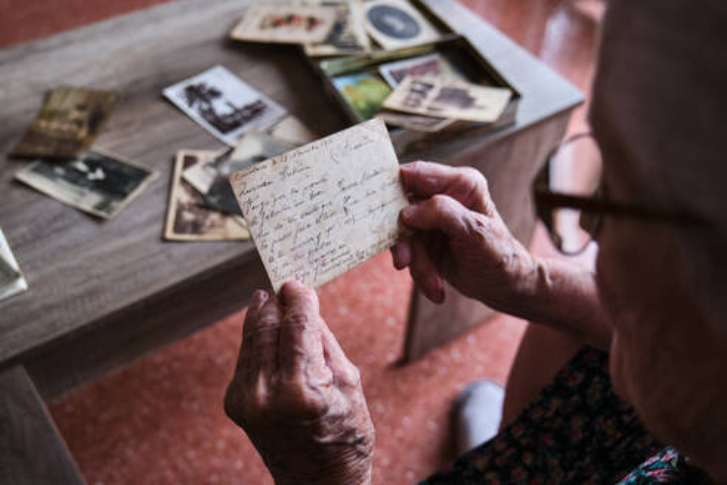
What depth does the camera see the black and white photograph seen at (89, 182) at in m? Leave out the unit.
0.808

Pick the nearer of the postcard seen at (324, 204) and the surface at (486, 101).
postcard seen at (324, 204)

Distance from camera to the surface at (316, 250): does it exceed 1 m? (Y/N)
N.

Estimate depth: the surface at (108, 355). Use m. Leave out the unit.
0.811

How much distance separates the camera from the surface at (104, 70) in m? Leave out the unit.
0.941

